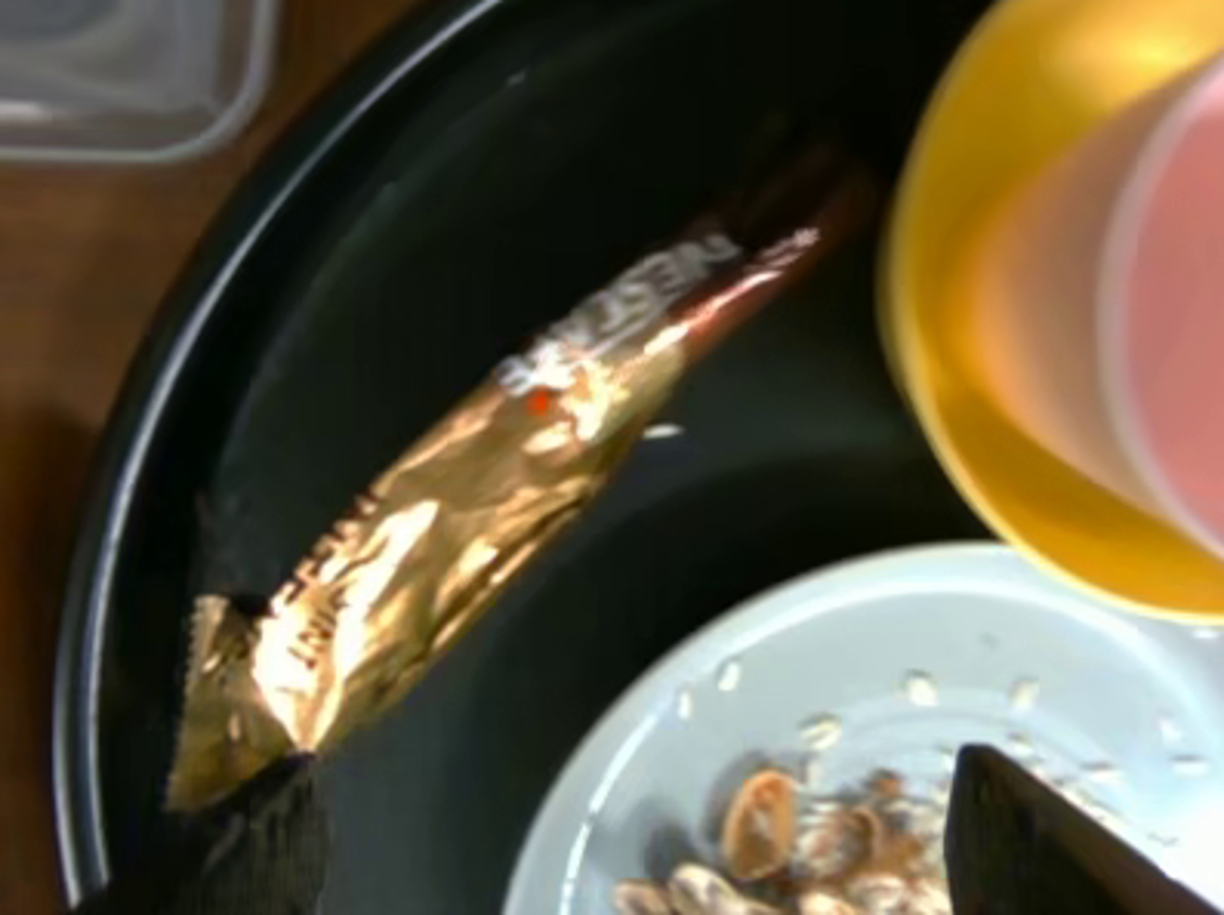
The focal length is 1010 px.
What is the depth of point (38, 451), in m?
0.202
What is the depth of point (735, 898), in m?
0.210
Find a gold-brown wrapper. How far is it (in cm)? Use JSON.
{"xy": [297, 673], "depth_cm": 17.6}
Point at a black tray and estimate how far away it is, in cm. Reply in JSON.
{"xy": [516, 149], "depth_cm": 19.7}
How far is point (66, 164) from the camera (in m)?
0.194
